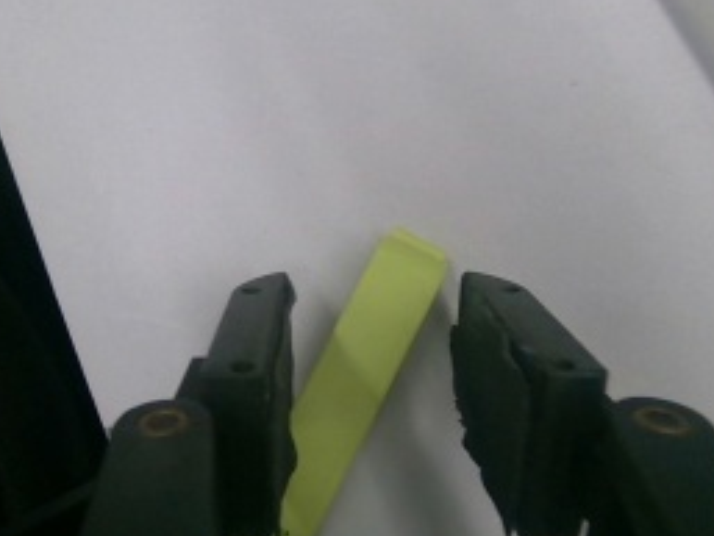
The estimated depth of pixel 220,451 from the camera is 6.7 centimetres.
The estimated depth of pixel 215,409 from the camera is 6.7 centimetres.
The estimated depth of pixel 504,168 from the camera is 11.8 centimetres.
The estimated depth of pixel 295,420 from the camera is 10.1 centimetres.
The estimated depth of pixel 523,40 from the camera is 12.3 centimetres.
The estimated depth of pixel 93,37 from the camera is 12.7 centimetres.
